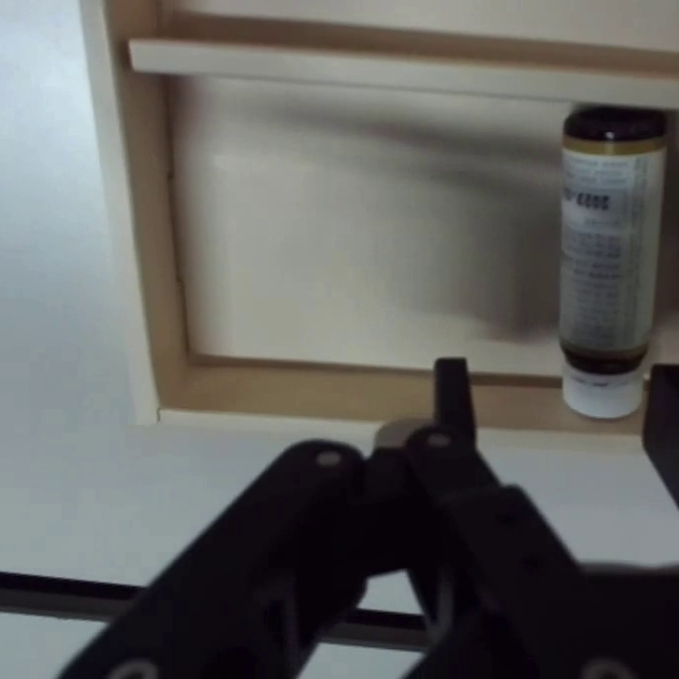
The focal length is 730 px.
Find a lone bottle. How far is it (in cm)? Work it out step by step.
Location: (614, 243)
Edges: (592, 418), (618, 107)
Size in the image = √((618 - 592)² + (418 - 107)²) = 312 px
Actual size ≈ 8.1 cm
Depth = focal length · actual size / size in the image = 730 · 8.1 / 312 = 19.0 cm
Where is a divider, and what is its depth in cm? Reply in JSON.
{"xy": [486, 75], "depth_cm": 15.9}
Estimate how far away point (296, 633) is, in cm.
10.3
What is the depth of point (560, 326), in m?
0.195
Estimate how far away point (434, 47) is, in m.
0.174
